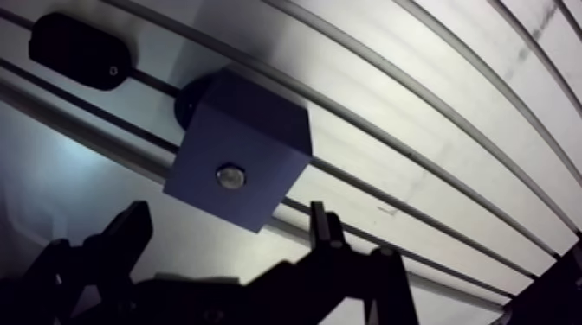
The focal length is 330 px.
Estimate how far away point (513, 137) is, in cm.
26.2
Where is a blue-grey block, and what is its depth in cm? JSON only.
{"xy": [247, 132], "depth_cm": 19.1}
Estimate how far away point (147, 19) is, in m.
0.216
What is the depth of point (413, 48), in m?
0.225
